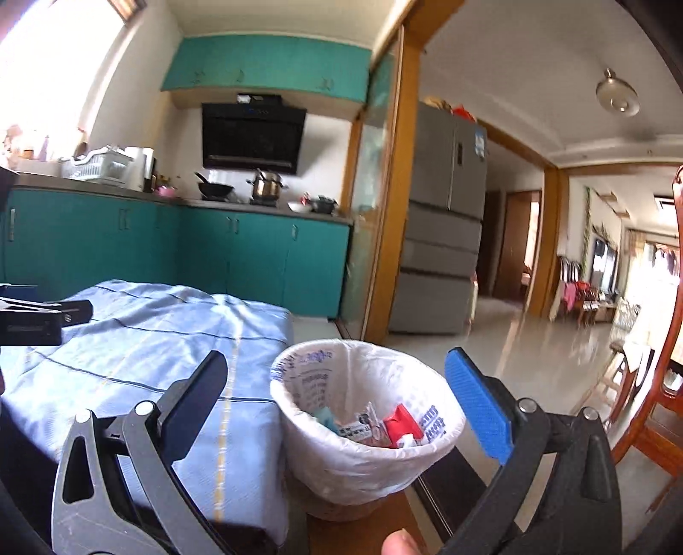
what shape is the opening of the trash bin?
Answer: it's round, looking like an oval from this angle.
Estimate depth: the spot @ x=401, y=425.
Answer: About 0.35 metres
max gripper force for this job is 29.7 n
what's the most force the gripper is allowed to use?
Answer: the gripper can use up to 29.7 n.
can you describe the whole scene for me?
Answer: two black gripper fingers, one with a blue pad, frame a bin lined with a white bag that has some trash in it. to the left there's a blue patterned cloth in front of a kitchen with green cabinets, a black range hood and pots on the stove. to the right a tall grey fridge stands by a wood-trimmed doorway, with a shiny floor and wooden chairs beyond.
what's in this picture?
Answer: it's a wrist or gripper camera view of a home, with a white-lined bin between the gripper fingers and a kitchen behind it.
